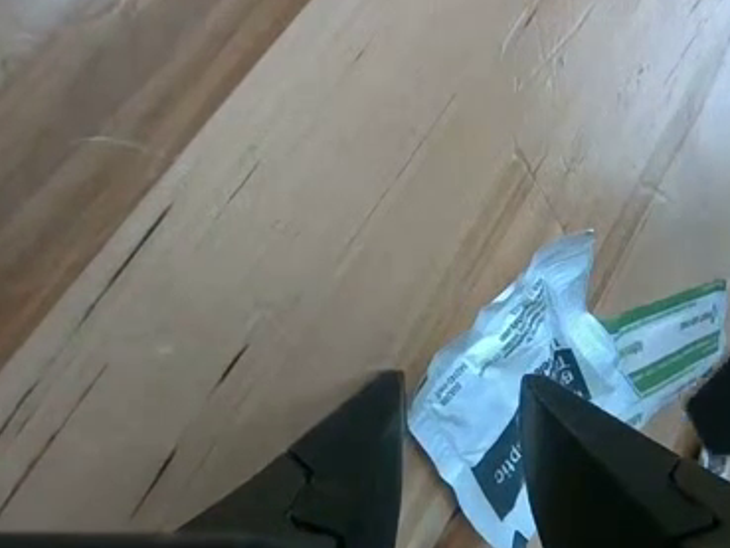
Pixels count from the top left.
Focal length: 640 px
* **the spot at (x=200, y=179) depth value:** 85 mm
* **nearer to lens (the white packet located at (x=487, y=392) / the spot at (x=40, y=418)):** The spot at (x=40, y=418)
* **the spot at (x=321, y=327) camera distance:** 98 mm
